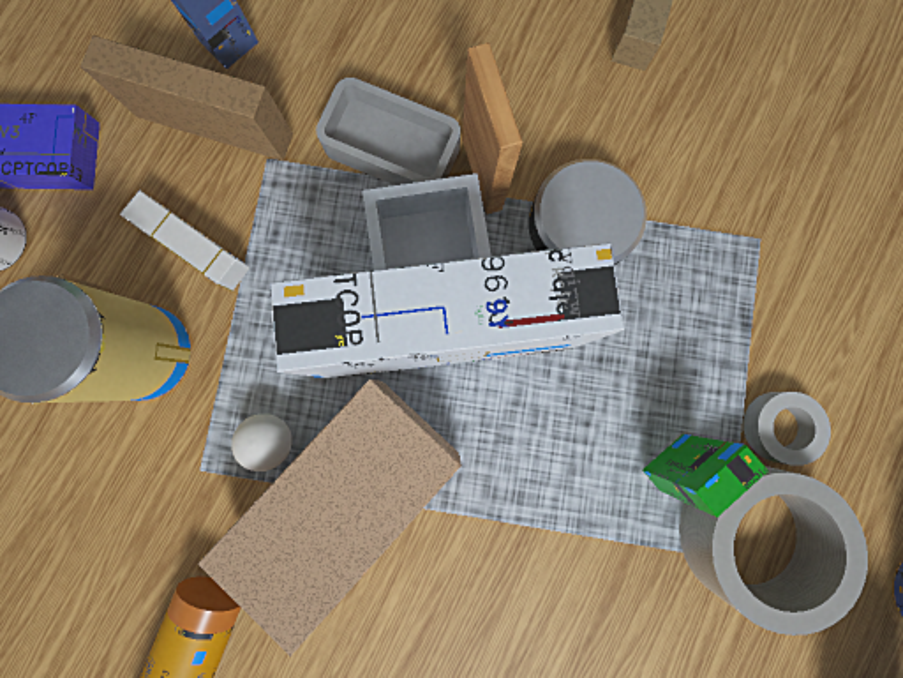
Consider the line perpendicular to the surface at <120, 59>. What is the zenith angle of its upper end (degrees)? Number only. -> 0
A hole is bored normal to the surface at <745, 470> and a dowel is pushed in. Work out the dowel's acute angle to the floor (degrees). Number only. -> 90
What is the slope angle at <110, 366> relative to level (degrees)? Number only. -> 90
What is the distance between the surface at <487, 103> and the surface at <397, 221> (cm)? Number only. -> 13
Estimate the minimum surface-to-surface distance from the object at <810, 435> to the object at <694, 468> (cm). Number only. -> 4
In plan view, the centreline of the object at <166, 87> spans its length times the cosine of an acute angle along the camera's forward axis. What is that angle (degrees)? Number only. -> 78
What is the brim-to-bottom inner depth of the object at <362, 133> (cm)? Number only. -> 2
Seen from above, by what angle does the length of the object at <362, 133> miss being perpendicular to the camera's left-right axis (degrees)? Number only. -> 72
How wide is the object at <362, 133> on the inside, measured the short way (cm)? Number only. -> 5
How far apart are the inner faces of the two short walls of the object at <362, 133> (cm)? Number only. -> 9
